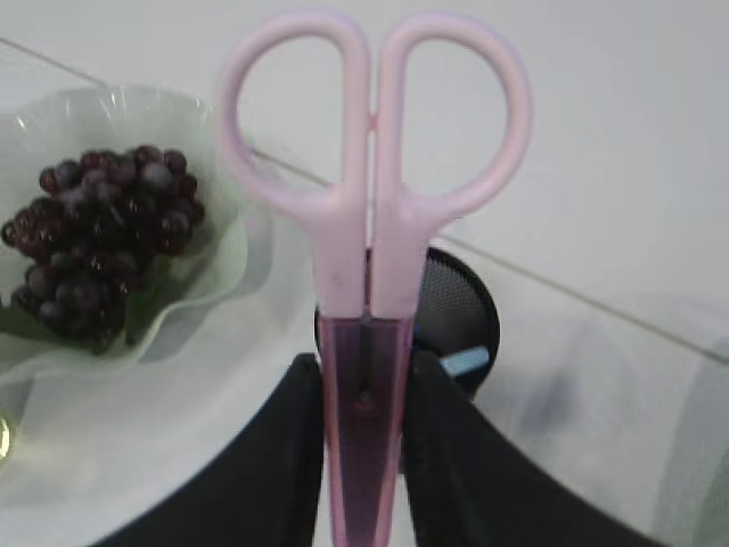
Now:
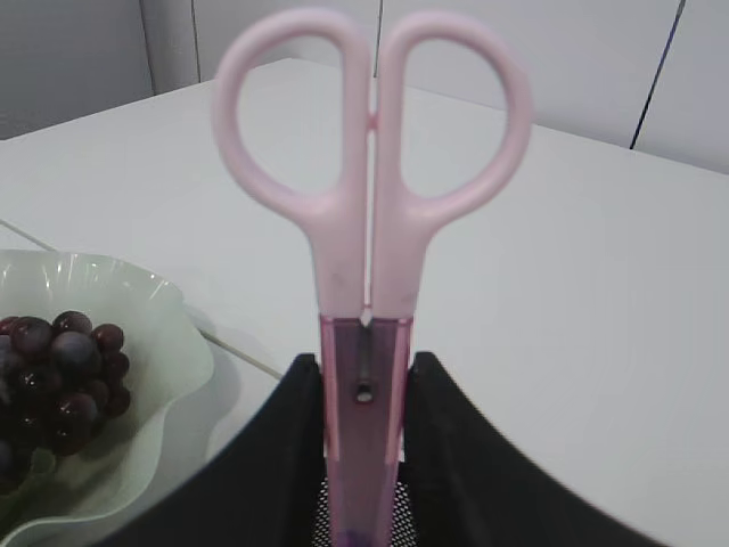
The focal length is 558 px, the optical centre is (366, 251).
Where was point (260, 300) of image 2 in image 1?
[290, 111]
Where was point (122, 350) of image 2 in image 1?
[188, 170]
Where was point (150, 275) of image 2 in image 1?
[196, 103]
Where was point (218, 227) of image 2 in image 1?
[235, 35]
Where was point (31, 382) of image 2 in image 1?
[134, 208]
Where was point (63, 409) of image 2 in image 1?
[164, 226]
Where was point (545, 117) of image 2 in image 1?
out of view
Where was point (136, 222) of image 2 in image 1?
[156, 37]
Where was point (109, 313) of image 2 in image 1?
[170, 139]
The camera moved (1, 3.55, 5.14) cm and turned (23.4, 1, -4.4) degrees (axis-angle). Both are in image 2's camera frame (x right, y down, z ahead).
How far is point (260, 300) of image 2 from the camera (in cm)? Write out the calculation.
In image 1: (290, 111)
Lens distortion: small
Without the rotation = (290, 111) rotated by (-23.4, -1, 4.4) degrees = (284, 337)
Shift in y = 337 - 300 = 37 px
Pixels from centre = 337 - 251 = 86 px
Depth = (focal length · move down - pixels from centre · move ahead) / shift = (558 · 3.55 - 86 · 5.14) / 37 = (1980.9 - 442.04) / 37 = 1538.86 / 37 = 41.6 cm
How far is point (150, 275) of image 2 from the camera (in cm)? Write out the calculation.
In image 1: (196, 103)
Lens distortion: small
Without the rotation = (196, 103) rotated by (-23.4, -1, 4.4) degrees = (193, 322)
Shift in y = 322 - 275 = 47 px
Pixels from centre = 322 - 251 = 71 px
Depth = (focal length · move down - pixels from centre · move ahead) / shift = (558 · 3.55 - 71 · 5.14) / 47 = (1980.9 - 364.94) / 47 = 1615.96 / 47 = 34.4 cm
